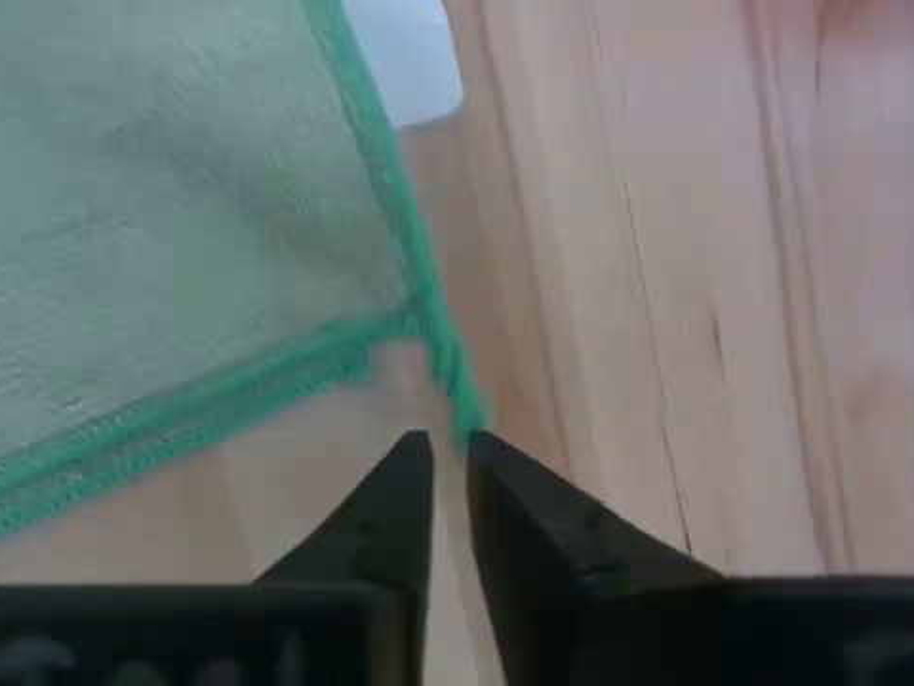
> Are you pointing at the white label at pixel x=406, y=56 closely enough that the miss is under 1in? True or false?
False
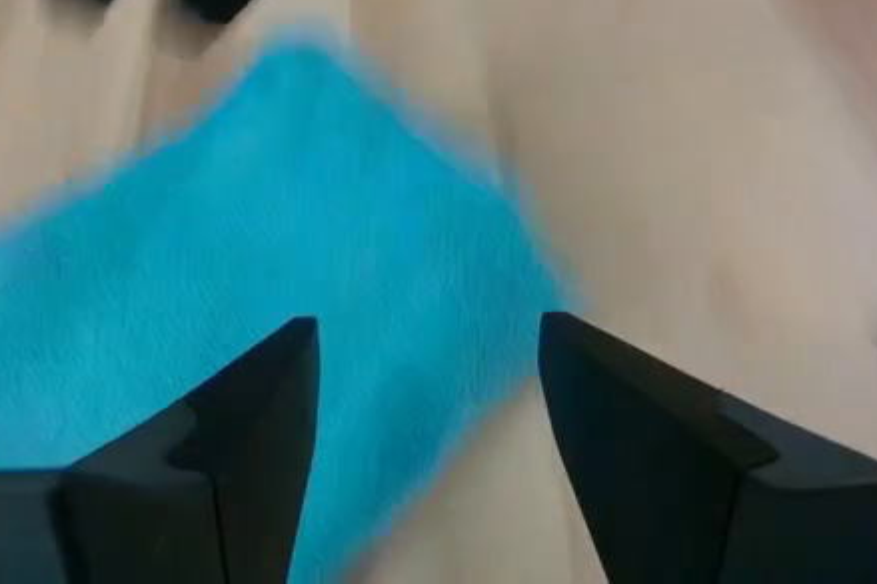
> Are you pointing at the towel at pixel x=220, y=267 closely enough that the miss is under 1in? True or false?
False
